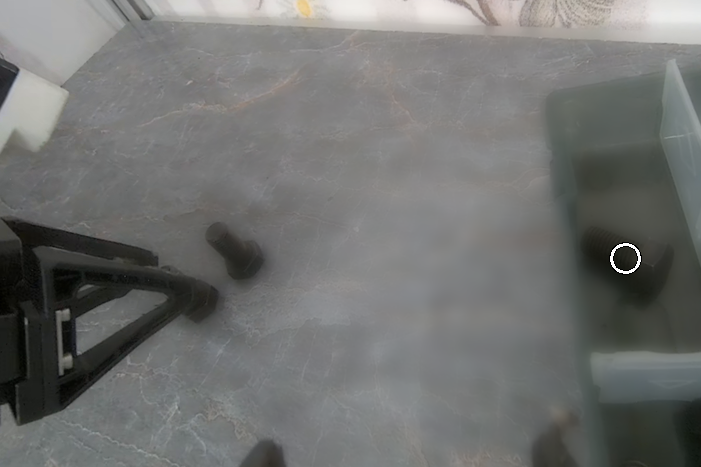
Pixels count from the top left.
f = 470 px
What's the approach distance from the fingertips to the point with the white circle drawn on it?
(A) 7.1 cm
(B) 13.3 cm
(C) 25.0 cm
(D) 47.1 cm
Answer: B
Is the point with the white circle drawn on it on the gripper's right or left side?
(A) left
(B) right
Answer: B
